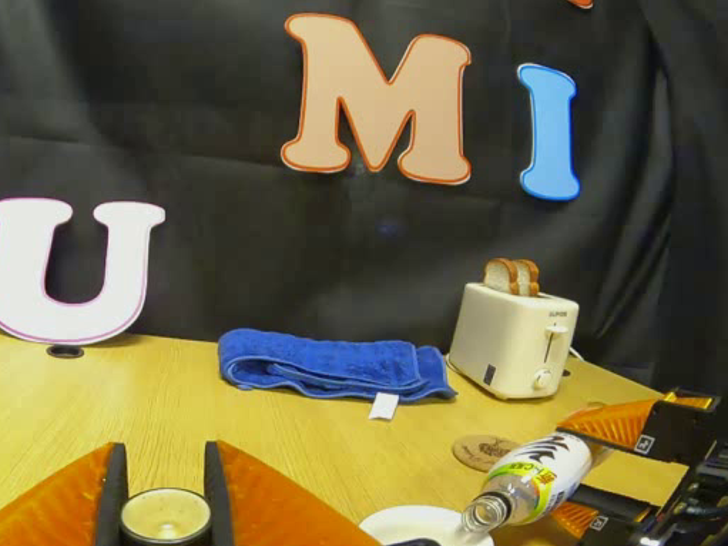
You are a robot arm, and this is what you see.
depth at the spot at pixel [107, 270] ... 62 cm
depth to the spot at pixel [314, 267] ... 76 cm
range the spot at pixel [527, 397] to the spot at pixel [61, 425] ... 58 cm
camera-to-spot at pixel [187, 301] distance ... 71 cm
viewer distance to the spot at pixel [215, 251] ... 71 cm
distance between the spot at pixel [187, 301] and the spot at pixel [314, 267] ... 22 cm
